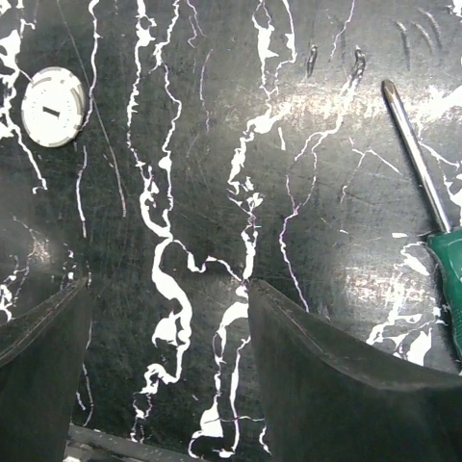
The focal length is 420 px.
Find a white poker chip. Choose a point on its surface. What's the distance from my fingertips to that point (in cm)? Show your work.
Where the fingertips would meet: pixel (167, 288), depth ≈ 14.9 cm
White poker chip: pixel (54, 101), depth ≈ 24.2 cm
Ahead = object depth - fingertip depth = 24.2 - 14.9 = 9.3 cm
Right of the fingertips ≈ -6.7 cm
Down from the fingertips ≈ -9.7 cm
Straight-line distance = √(ahead² + right² + down²) = √(9.3² + (-6.7)² + (-9.7)²) = 15.0 cm
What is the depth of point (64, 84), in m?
0.240
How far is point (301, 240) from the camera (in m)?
0.216
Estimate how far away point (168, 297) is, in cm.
24.4
